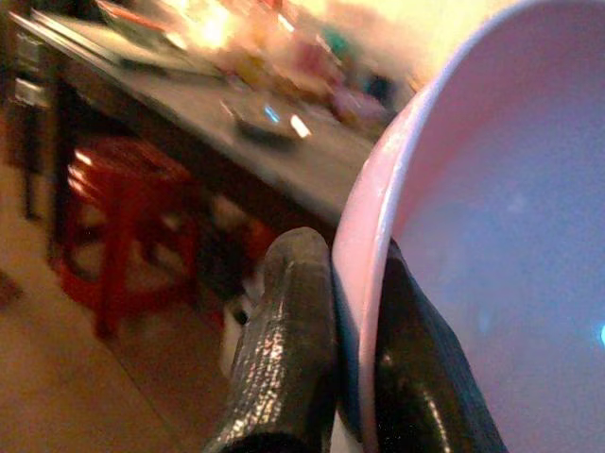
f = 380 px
Between the point at (168, 427) and the point at (479, 49), the one closer to the camera is the point at (479, 49).
Seen from the camera, the point at (172, 423) lies at a depth of 88 centimeters.
Taking depth into account, the point at (320, 106) and the point at (479, 49) are 93 centimeters apart.
